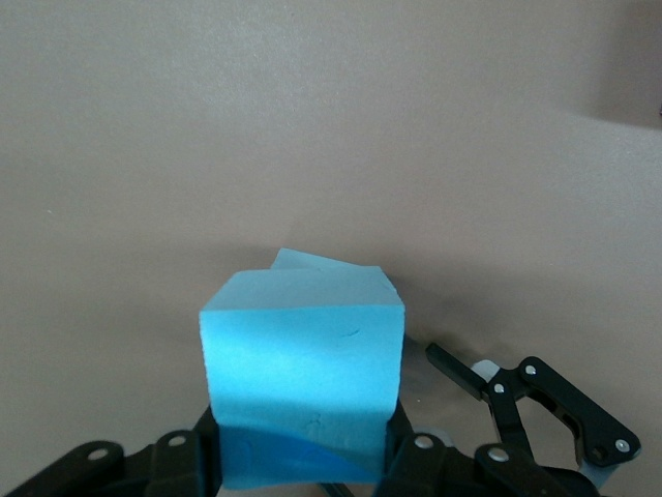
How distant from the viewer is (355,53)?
0.707 ft

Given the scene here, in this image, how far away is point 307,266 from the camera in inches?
9.24

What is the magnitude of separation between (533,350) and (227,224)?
206mm

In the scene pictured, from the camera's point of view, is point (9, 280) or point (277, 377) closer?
point (277, 377)

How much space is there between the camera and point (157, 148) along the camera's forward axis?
23.0 centimetres

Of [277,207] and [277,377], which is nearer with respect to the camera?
[277,377]

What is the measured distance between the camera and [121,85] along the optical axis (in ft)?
0.73

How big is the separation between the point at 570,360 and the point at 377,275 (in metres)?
0.17

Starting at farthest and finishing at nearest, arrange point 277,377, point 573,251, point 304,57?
point 573,251, point 304,57, point 277,377

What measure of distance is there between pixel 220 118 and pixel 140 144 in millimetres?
50

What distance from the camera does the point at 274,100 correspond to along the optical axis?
8.75 inches

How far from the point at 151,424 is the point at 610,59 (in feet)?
1.17

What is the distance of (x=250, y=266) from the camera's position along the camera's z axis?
0.803 ft

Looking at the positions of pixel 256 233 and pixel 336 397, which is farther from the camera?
pixel 256 233

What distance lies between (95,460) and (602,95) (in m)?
0.28

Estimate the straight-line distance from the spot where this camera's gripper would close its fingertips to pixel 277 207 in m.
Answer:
0.12

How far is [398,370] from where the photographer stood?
11.9 cm

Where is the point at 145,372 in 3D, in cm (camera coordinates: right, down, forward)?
(-12.5, 7.9, 26.3)

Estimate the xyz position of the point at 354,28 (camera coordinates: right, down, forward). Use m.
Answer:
(0.011, -0.120, 0.213)

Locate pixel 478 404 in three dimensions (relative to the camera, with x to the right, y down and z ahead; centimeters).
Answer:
(9.5, 9.9, 26.2)

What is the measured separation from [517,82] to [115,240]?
9.84 inches

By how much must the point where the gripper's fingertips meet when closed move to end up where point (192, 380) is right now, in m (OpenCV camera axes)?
(-0.083, 0.022, 0.099)

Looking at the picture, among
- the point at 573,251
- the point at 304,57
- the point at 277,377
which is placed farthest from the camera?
the point at 573,251

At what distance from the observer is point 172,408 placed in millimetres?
269

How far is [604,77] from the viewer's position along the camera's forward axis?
0.706ft

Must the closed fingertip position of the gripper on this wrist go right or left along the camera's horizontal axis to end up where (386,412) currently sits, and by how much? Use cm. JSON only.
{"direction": "right", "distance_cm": 2.6}

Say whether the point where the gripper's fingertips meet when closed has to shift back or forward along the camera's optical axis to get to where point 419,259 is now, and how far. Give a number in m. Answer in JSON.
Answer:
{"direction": "forward", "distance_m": 0.077}
